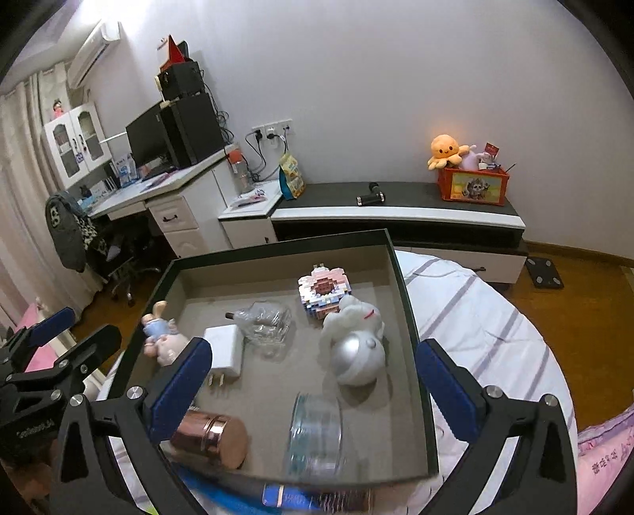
point x=152, y=264 depth from viewpoint:
173.0 cm
distance point x=214, y=92 to point x=325, y=423:
155.3 cm
estimated depth of point x=214, y=92:
104.0 cm
3D distance between point x=152, y=264 and point x=422, y=223:
196.5 cm
depth at point x=422, y=223:
90.0 cm
point x=251, y=200/point x=155, y=365 closer to camera:
point x=155, y=365
point x=325, y=423 or point x=264, y=177 in front:
point x=325, y=423
point x=155, y=365 / point x=251, y=200 distance:
104.7 cm
